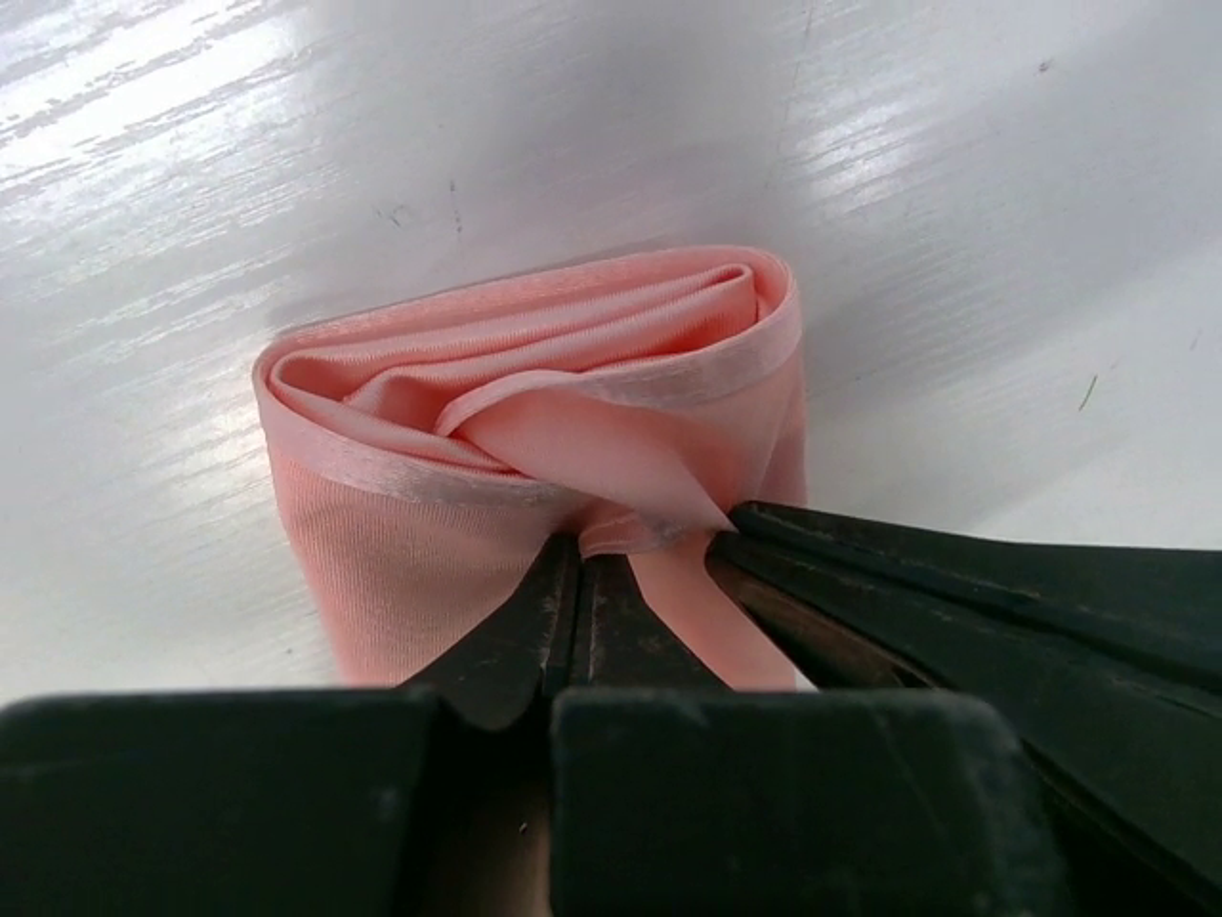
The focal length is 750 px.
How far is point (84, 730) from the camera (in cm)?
3.3
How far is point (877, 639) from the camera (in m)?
0.088
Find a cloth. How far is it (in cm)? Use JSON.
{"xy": [608, 402], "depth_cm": 11.5}
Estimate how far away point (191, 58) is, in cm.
9.4
